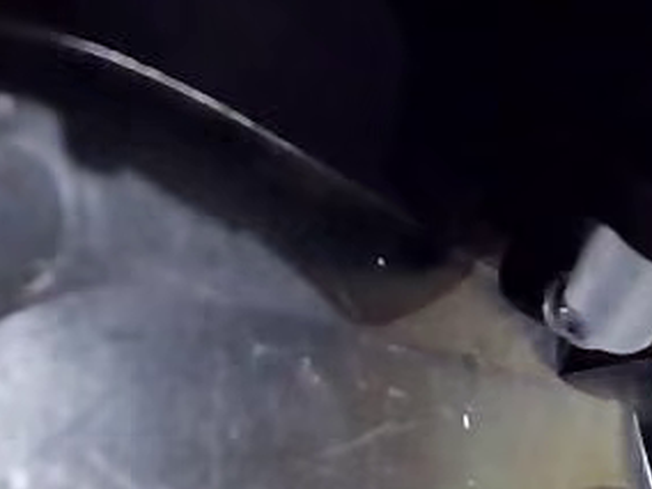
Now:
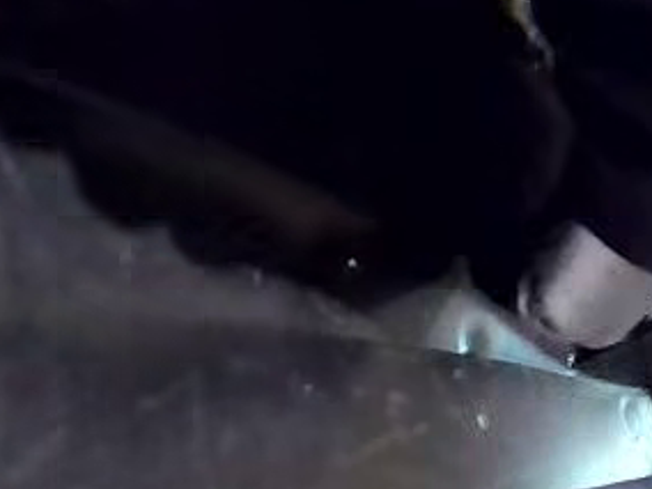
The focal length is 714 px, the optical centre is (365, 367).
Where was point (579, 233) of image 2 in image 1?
on the gripper
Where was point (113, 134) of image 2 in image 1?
moved
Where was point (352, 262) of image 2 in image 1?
moved
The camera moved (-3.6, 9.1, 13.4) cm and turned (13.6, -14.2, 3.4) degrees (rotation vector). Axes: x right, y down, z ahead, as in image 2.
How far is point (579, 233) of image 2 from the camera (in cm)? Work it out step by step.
Same point in image 1: it moves with the camera, so can't triangulate
Depth ≈ 8.6 cm
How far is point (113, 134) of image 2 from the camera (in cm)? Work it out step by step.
Same point in image 1: it moved, so can't triangulate
Depth ≈ 8.2 cm
